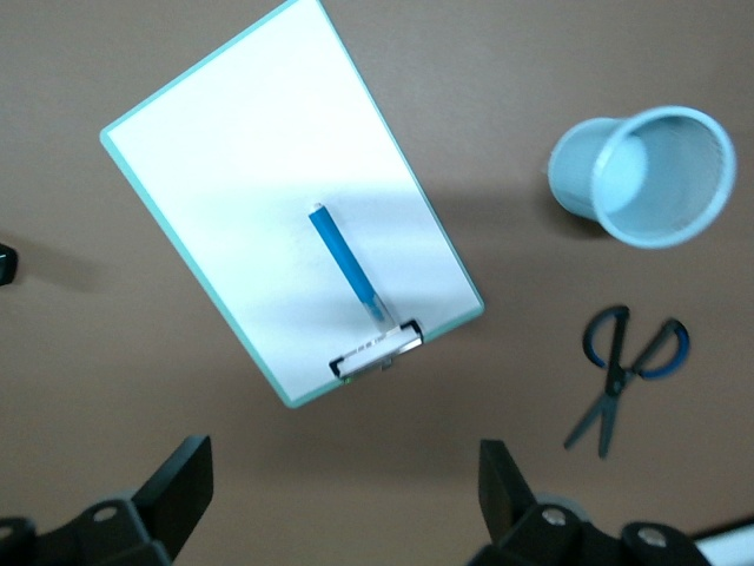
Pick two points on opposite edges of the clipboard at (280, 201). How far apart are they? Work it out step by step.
Actual span ≈ 28.3 cm
Opposite edges: (203, 59), (359, 345)
Span in the image = √((359 - 203)² + (345 - 59)²) = 326 px
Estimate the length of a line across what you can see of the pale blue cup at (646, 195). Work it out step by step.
Actual span ≈ 8.8 cm
Opposite edges: (633, 116), (655, 247)
Span in the image = √((655 - 633)² + (247 - 116)²) = 133 px
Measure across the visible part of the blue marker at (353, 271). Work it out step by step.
Actual span ≈ 13.3 cm
Opposite edges: (315, 208), (389, 330)
Span in the image = √((389 - 315)² + (330 - 208)²) = 143 px
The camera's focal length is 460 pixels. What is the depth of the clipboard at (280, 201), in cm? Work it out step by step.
Depth = focal length × actual span / span in the image = 460 × 28.3 / 326 = 39.9 cm
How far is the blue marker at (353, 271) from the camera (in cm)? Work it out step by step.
Depth = focal length × actual span / span in the image = 460 × 13.3 / 143 = 42.8 cm
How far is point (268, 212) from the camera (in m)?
0.408
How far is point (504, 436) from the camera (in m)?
0.466
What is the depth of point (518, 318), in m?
0.429
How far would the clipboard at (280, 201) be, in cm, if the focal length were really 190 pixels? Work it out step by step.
Depth = focal length × actual span / span in the image = 190 × 28.3 / 326 = 16.5 cm
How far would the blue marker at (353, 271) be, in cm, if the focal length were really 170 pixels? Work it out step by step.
Depth = focal length × actual span / span in the image = 170 × 13.3 / 143 = 15.8 cm
